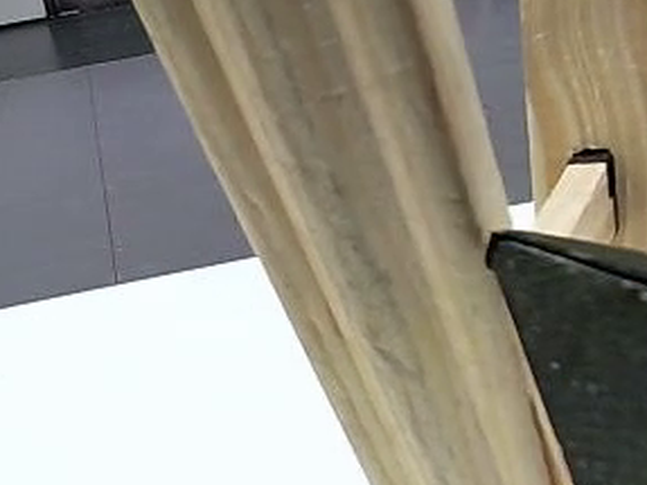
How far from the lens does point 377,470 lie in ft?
0.50

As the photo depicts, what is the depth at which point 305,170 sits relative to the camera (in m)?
0.10

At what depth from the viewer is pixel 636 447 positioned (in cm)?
7.4

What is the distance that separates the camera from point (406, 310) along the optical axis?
117 millimetres

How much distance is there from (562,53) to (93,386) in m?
0.30

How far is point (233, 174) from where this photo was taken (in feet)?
0.36

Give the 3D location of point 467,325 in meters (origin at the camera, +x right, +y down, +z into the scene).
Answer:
(0.023, 0.014, 0.117)

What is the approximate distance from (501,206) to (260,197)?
0.04 m

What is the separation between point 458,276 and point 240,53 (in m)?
0.05

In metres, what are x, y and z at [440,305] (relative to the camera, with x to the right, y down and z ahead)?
(0.019, 0.010, 0.116)

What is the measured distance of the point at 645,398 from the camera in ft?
0.24

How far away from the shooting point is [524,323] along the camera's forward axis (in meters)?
0.09

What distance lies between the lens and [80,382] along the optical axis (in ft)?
1.28

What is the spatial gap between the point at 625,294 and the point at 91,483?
30.7 cm

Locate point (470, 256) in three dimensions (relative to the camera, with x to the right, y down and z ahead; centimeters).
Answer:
(2.2, 0.2, 11.1)

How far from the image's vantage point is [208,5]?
93 mm
